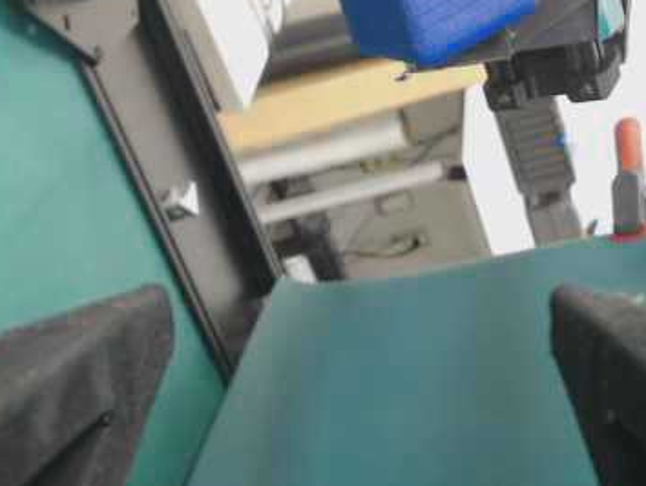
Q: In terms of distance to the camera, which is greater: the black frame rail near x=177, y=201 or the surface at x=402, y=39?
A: the black frame rail near x=177, y=201
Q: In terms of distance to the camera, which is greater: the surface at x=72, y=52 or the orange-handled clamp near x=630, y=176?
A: the orange-handled clamp near x=630, y=176
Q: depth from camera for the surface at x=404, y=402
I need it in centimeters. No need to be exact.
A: approximately 79 cm
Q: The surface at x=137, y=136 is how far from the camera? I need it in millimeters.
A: approximately 812 mm
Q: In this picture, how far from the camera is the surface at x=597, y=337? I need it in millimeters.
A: approximately 135 mm
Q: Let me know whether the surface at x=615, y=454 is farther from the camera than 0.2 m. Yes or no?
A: no
